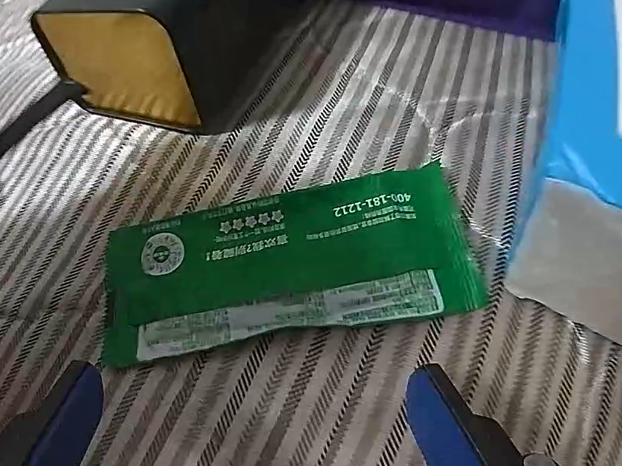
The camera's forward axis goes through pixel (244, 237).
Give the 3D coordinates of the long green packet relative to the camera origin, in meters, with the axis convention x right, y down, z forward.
(0.036, 0.002, 0.149)
